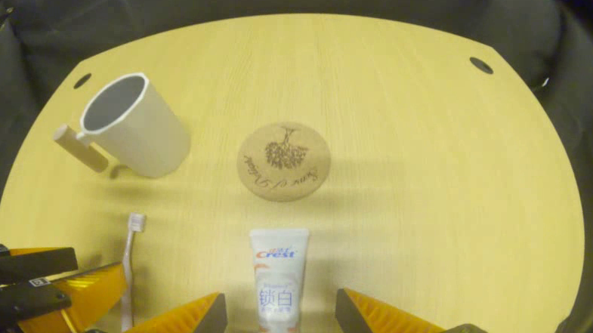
> Set the gripper width for the round cork coaster: how wide is it? Tell me briefly.
About 9.0 centimetres, judging by the image.
> As seen in the photo, which lies farther from the camera: the round cork coaster or the white cup? Tell me briefly.
The farther one is the round cork coaster.
> What's the depth of the toothbrush in this frame? Tell me briefly.
Roughly 21.5 centimetres from the viewpoint.
